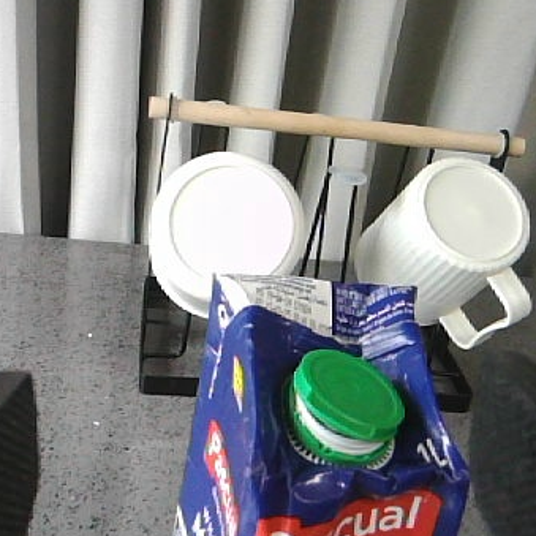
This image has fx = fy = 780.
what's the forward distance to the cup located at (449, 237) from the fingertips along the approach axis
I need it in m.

~0.318 metres.

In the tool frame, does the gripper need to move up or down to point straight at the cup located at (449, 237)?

Down.

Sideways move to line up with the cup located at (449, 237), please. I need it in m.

0.109 metres right.

